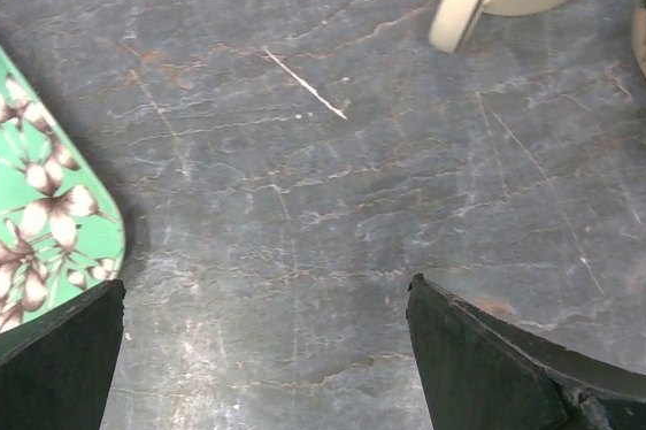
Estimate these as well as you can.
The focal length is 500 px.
To move the handle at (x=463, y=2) closer to the middle of the picture, which way would it have to go, right or left? Answer in JSON.
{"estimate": "left"}
Would a small pan to the left move the handle closer to the edge of the picture? Answer in JSON.
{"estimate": "yes"}
